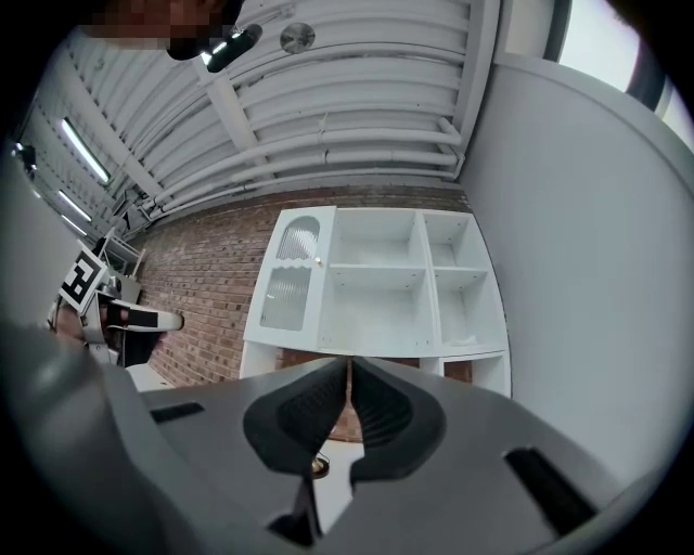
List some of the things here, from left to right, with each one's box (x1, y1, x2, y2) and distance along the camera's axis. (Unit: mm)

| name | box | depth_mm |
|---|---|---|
| white pipe | [144, 129, 462, 208] | 915 |
| white cabinet | [241, 207, 510, 395] | 764 |

